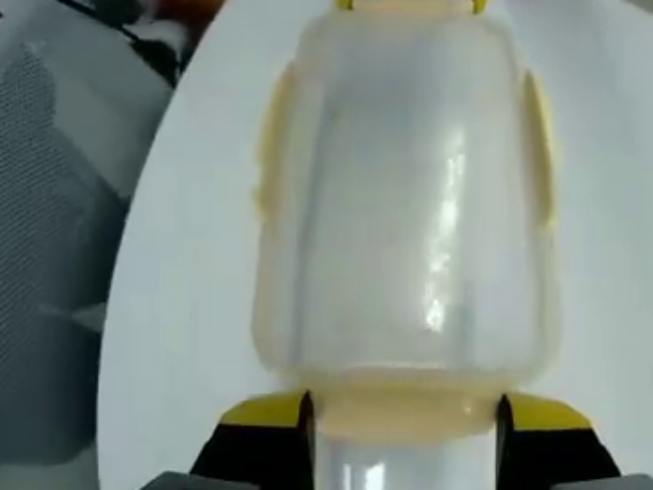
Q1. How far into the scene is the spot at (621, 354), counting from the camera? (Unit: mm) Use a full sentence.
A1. In camera coordinates, the spot at (621, 354) has a depth of 201 mm.

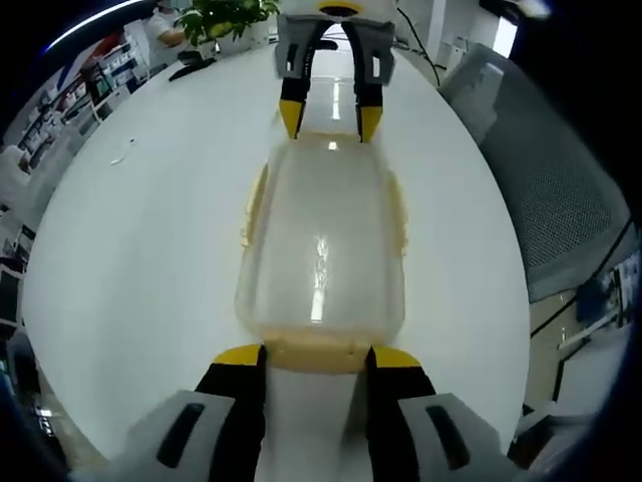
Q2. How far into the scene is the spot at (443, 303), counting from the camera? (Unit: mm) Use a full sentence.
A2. In camera coordinates, the spot at (443, 303) has a depth of 135 mm.

